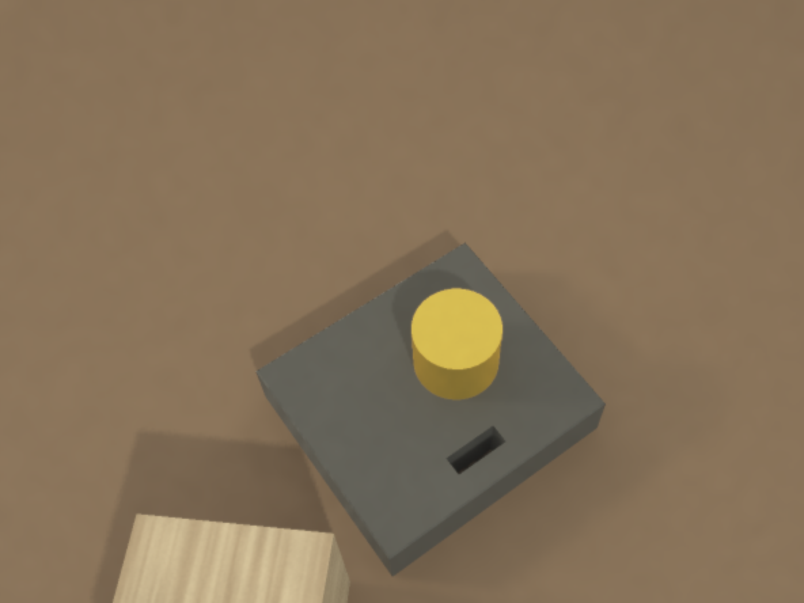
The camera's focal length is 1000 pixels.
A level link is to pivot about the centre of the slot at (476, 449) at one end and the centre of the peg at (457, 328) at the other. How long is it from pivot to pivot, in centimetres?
2.7 cm.

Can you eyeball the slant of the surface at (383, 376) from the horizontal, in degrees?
0°.

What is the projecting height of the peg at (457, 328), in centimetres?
2.0 cm.

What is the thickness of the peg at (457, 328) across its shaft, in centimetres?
2.4 cm.

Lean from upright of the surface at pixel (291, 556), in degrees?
90°.

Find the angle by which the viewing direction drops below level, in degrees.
61°.

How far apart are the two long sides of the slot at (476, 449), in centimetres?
0.6 cm.

